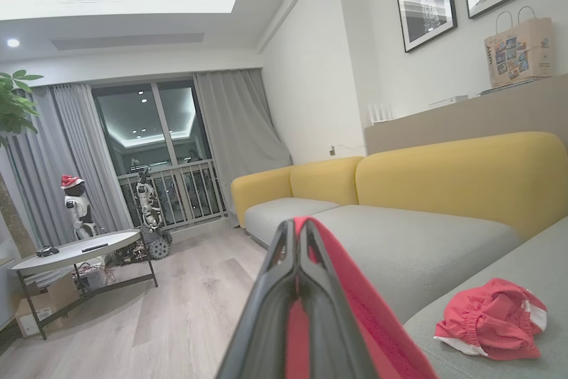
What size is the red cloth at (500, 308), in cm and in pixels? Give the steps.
True size ≈ 13.2 cm
Edge pixels: (484, 350), (511, 282)
Size in the image = √((511 - 484)² + (350 - 282)²) = 73 px
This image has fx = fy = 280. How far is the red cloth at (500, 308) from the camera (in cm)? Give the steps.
Depth = focal length · true size / size in the image = 280 · 13.2 / 73 = 50.6 cm
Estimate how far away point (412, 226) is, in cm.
122.2
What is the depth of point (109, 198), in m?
3.167
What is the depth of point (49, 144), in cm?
285.1
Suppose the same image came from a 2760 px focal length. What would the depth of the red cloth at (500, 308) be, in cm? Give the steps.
Depth = focal length · true size / size in the image = 2760 · 13.2 / 73 = 499.1 cm
